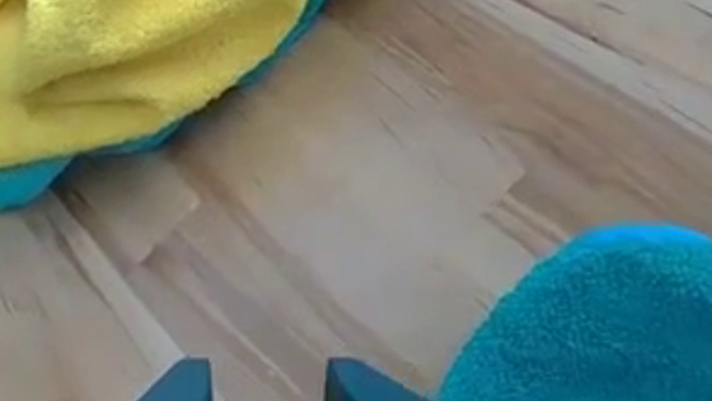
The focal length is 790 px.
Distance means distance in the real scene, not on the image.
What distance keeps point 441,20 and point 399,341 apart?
128 mm

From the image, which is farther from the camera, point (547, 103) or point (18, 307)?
point (18, 307)

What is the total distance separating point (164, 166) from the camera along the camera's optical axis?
32.5cm

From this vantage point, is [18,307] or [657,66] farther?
[18,307]

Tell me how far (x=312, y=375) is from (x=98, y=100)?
13.2cm

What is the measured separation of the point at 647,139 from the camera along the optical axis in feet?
0.888

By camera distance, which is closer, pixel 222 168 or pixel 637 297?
pixel 637 297

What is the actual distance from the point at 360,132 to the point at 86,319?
0.129 m

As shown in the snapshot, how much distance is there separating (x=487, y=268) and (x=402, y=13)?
0.116 m

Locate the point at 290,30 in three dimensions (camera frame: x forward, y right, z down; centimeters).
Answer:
(33.0, -2.8, -6.9)

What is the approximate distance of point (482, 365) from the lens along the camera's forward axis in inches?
9.11

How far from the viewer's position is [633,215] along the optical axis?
0.852 ft

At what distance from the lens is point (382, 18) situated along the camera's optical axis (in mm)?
327

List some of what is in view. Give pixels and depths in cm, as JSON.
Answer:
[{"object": "teal towel", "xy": [652, 365], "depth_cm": 22.6}]

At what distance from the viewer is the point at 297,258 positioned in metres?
0.285

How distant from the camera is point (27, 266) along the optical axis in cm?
32.1

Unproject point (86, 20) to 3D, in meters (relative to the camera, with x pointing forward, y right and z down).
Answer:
(0.272, -0.095, -0.064)

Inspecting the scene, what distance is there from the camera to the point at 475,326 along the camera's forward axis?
0.840 feet
